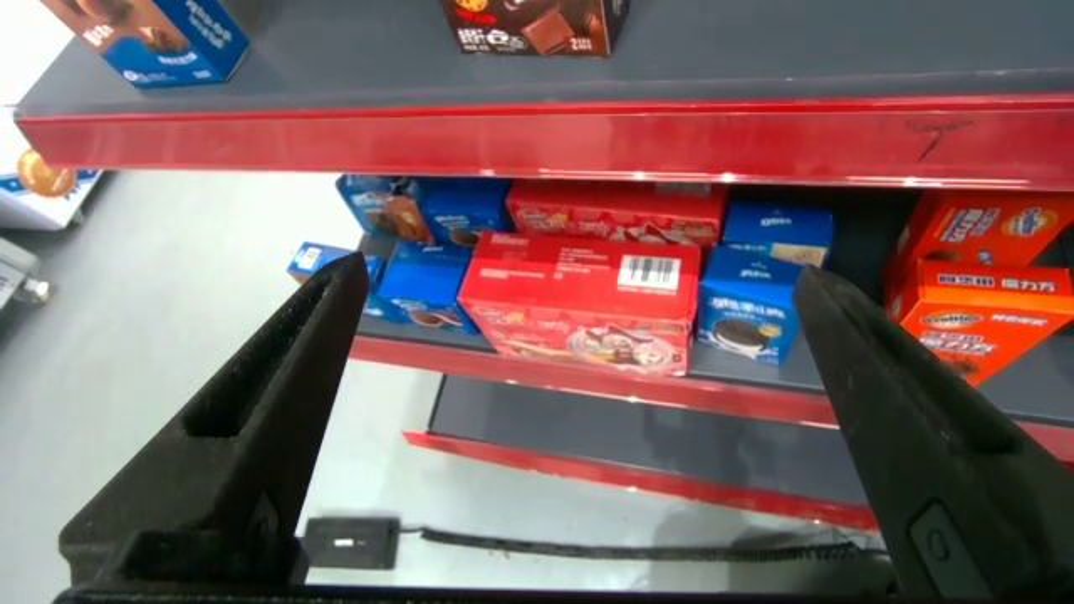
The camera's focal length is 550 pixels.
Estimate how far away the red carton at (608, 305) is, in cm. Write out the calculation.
True size ≈ 23.8 cm
Endpoints: (460, 296), (694, 311)
Size in pixels = √((694 − 460)² + (311 − 296)²) = 234 px
Depth = focal length × true size ÷ size in pixels = 550 × 23.8 ÷ 234 = 55.9 cm
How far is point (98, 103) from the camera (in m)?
0.39
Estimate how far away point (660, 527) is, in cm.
106.3
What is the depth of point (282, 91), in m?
0.34
